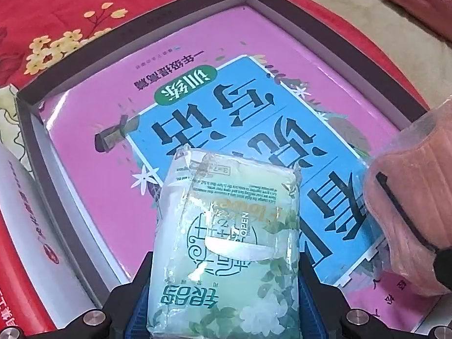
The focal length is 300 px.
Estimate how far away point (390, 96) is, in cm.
19.3
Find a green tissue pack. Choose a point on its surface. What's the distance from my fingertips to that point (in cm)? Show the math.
Where the fingertips would meet: at (229, 259), depth ≈ 13.1 cm
Green tissue pack: at (228, 252), depth ≈ 10.1 cm
Ahead = object depth - fingertip depth = 10.1 - 13.1 = -3.0 cm
Right of the fingertips ≈ 0.0 cm
Down from the fingertips ≈ -1.0 cm
Total distance = √(ahead² + right² + down²) = √((-3.0)² + 0.0² + (-1.0)²) = 3.2 cm
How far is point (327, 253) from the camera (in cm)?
16.5
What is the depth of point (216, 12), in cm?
24.5
